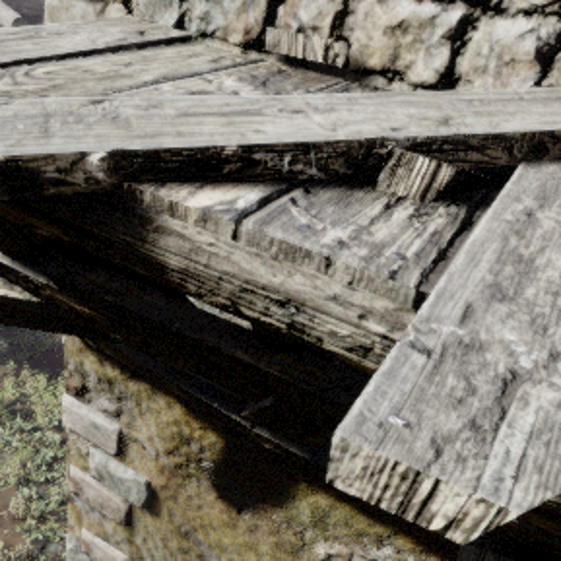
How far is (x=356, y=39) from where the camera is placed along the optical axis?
3279 mm

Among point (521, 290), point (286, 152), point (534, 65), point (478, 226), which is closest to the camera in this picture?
point (521, 290)

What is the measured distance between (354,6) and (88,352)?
3477 mm

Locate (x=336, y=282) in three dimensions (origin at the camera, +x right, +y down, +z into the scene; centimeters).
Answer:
(13, 1, 152)

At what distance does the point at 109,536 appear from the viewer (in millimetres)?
6191

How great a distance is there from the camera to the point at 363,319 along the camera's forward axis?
58.6 inches

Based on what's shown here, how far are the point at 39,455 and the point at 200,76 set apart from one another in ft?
25.1

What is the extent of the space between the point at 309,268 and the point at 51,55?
6.33 feet

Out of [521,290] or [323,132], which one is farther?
[323,132]

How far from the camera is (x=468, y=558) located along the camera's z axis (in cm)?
339

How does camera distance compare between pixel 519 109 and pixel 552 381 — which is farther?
pixel 519 109

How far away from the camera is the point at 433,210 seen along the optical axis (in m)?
1.86

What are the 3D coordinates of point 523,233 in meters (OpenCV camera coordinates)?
(0.63, -0.12, 1.68)

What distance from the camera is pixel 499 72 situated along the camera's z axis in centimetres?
304

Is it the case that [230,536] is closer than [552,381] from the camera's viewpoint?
No

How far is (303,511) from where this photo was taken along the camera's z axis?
4.74 meters

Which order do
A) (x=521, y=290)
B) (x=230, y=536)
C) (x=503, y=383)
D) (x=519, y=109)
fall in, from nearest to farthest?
(x=503, y=383) < (x=521, y=290) < (x=519, y=109) < (x=230, y=536)

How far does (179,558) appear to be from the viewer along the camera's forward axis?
18.9 ft

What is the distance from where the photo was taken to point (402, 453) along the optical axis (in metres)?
0.95

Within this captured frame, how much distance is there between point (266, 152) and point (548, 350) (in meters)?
0.94

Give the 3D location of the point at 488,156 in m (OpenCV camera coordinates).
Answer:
(0.68, -0.40, 2.11)

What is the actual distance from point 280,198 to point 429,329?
67 cm

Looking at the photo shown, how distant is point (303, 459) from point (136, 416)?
1.99m
